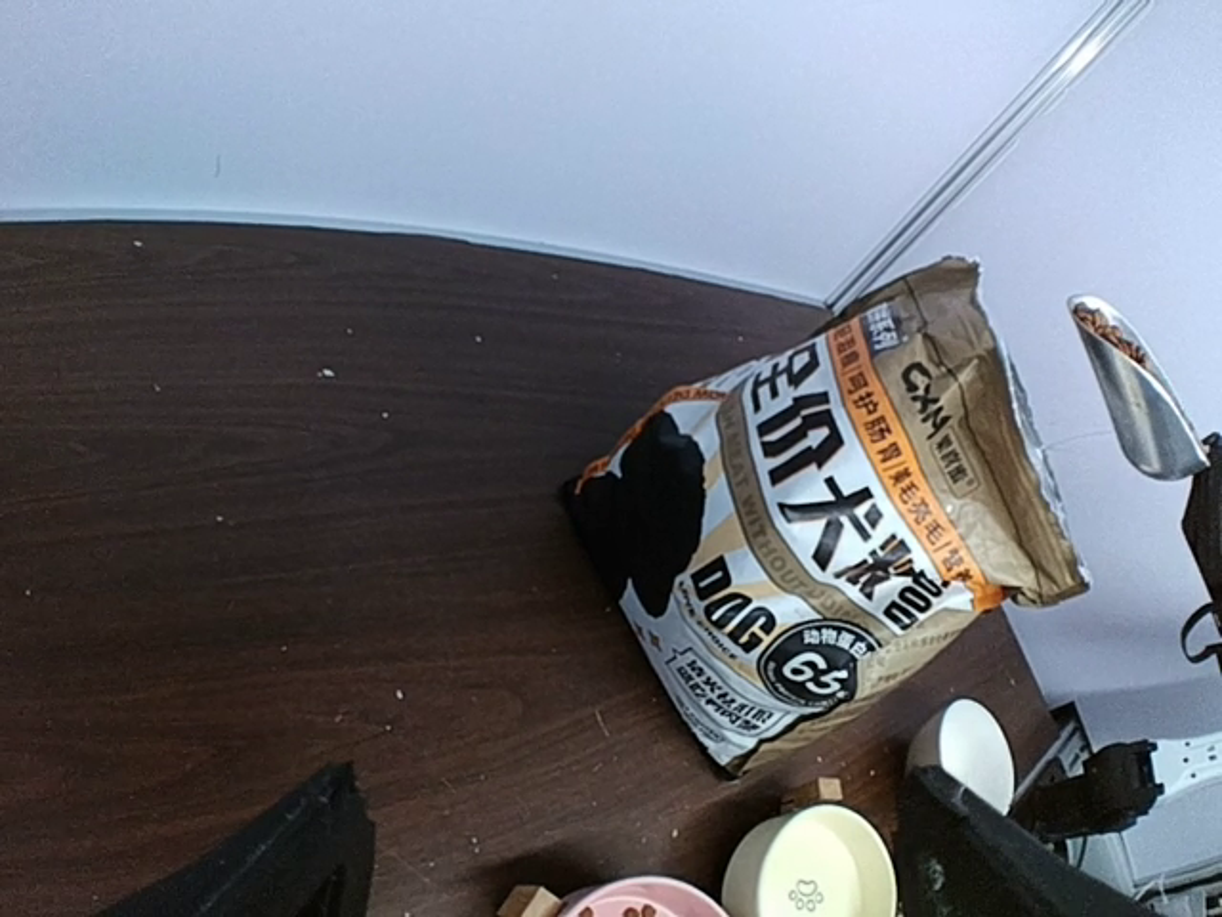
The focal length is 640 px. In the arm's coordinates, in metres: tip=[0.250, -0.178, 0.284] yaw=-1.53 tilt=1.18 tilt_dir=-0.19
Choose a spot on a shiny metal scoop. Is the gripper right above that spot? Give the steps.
Shiny metal scoop: pixel (1156, 434)
Where the gripper would land: (381, 870)
Offset right in the image ≈ 0.245 m
Offset up in the image ≈ 0.147 m
Image right, in the arm's axes = (cos(yaw), sin(yaw)) = (cos(-1.53), sin(-1.53)) = (0.041, -0.999)
Image up, in the arm's axes = (-sin(yaw), cos(yaw)) = (0.999, 0.041)
Move = offset right × image right + offset up × image up = 0.245 × (0.041, -0.999) + 0.147 × (0.999, 0.041) = (0.157, -0.239) m
Goal = tip + move = (0.250, -0.178) + (0.157, -0.239) = (0.407, -0.417) m
Length of the move = √(0.157² + (-0.239)²) = 0.286 m
Lined up (within 0.02 m)? 0.286 ≥ 0.02, so no
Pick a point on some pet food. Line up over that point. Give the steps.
Pet food: pixel (816, 511)
Where the gripper would land: (381, 870)
Offset right in the image ≈ 0.132 m
Offset up in the image ≈ 0.152 m
Image right, in the arm's axes = (cos(yaw), sin(yaw)) = (cos(-1.53), sin(-1.53)) = (0.041, -0.999)
Image up, in the arm's axes = (-sin(yaw), cos(yaw)) = (0.999, 0.041)
Move = offset right × image right + offset up × image up = 0.132 × (0.041, -0.999) + 0.152 × (0.999, 0.041) = (0.157, -0.126) m
Goal = tip + move = (0.250, -0.178) + (0.157, -0.126) = (0.407, -0.304) m
Length of the move = √(0.157² + (-0.126)²) = 0.201 m
Lined up already (within 0.02 m)? 0.201 ≥ 0.02, so no
